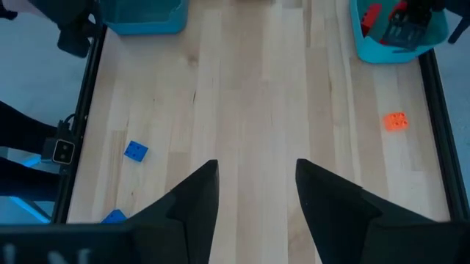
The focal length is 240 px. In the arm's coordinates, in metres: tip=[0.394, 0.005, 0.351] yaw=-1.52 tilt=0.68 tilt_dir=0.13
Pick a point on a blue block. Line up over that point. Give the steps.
Blue block: at (136, 150)
Going straight down, the gripper lands at: (251, 200)
Error right in the image ~ -0.230 m
Error up in the image ~ 0.095 m
Image right, in the arm's axes = (cos(yaw), sin(yaw)) = (cos(-1.52), sin(-1.52)) = (0.051, -0.999)
Image up, in the arm's axes = (-sin(yaw), cos(yaw)) = (0.999, 0.051)
Move = error right * image right + error up * image up = -0.230 * (0.051, -0.999) + 0.095 * (0.999, 0.051) = (0.083, 0.235) m
Goal = tip + move = (0.394, 0.005) + (0.083, 0.235) = (0.477, 0.240) m
Length of the move = sqrt(0.083**2 + 0.235**2) = 0.249 m
Lined up already (within 0.02 m)? 0.249 >= 0.02, so no
